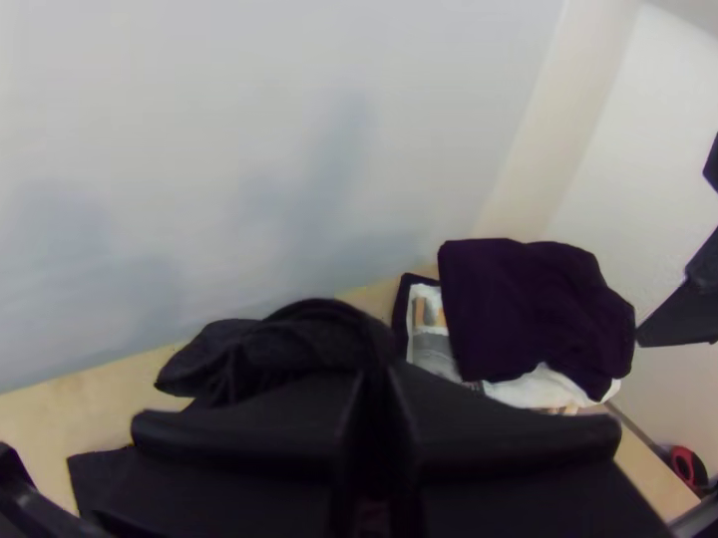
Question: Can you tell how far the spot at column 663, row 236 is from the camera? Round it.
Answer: Approx. 110 cm

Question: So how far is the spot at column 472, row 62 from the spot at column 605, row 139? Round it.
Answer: Approx. 124 cm

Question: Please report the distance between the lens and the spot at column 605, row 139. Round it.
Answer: Approx. 122 cm

